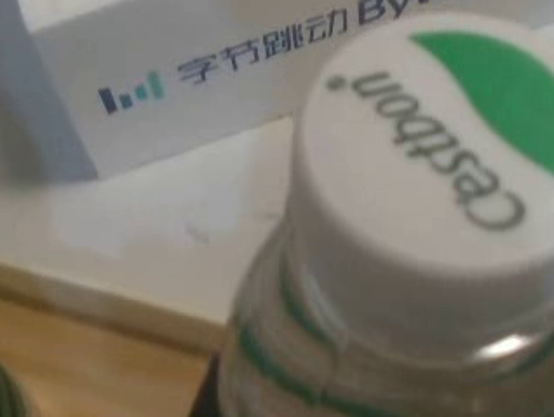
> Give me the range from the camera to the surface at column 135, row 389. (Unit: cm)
29.3 centimetres from the camera.
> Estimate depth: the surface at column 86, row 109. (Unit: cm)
Roughly 28.6 centimetres.
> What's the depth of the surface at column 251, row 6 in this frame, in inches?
Looks like 10.8 inches.
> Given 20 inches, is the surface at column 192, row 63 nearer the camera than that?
Yes
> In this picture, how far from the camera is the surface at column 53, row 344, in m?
Maybe 0.298 metres.
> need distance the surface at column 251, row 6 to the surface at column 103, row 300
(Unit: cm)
Best guess: 9.1 centimetres.
